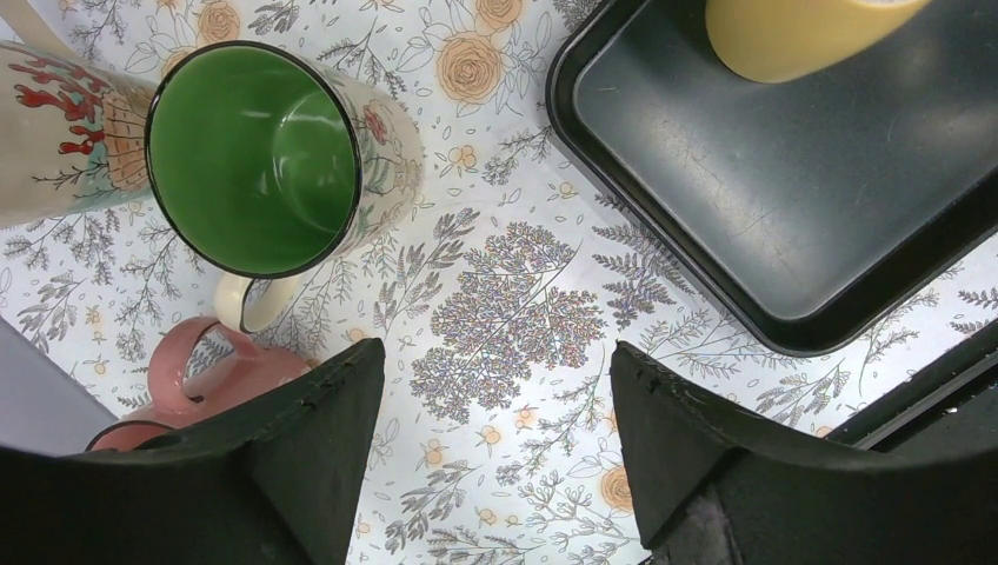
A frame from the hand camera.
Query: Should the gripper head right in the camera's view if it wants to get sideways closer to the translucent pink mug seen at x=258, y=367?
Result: no
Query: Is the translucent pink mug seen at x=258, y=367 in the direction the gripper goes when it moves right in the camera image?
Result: no
